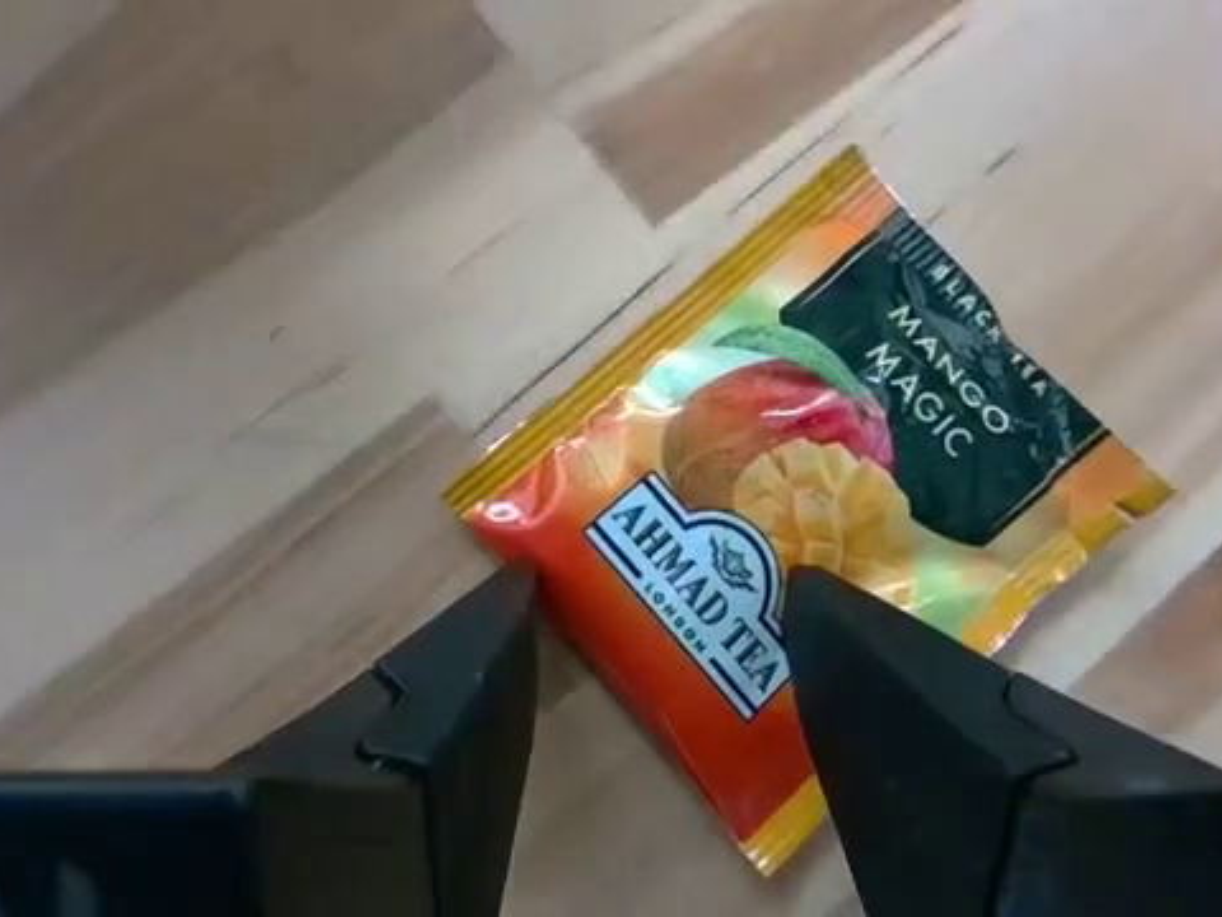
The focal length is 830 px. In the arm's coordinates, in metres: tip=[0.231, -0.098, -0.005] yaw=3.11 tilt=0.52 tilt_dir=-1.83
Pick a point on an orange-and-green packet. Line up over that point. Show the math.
Orange-and-green packet: at (813, 523)
Where the gripper would land: (678, 609)
Gap right in the picture: about 0.017 m
Gap up in the picture: about 0.011 m
Picture right, in the arm's axes = (cos(yaw), sin(yaw)) = (cos(3.11), sin(3.11)) = (-1.000, 0.032)
Picture up, in the arm's axes = (-sin(yaw), cos(yaw)) = (-0.032, -1.000)
Move = gap right * picture right + gap up * picture up = 0.017 * (-1.000, 0.032) + 0.011 * (-0.032, -1.000) = (-0.017, -0.010) m
Goal = tip + move = (0.231, -0.098) + (-0.017, -0.010) = (0.214, -0.108) m
Length of the move = sqrt((-0.017)^2 + (-0.010)^2) = 0.01972 m
Already lined up (within 0.02 m)? 0.01972 < 0.02, so yes
